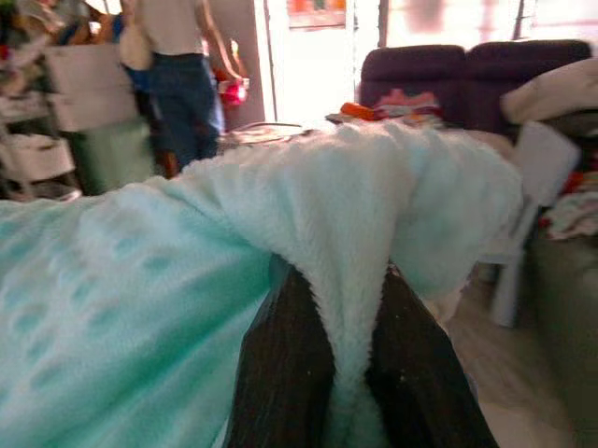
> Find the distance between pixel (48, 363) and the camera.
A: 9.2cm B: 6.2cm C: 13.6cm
A: 9.2cm
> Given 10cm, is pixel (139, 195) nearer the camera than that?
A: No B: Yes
A: No
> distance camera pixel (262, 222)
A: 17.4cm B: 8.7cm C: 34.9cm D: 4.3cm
B: 8.7cm
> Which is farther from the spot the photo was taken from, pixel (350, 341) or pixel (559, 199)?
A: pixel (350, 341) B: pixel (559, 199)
B: pixel (559, 199)
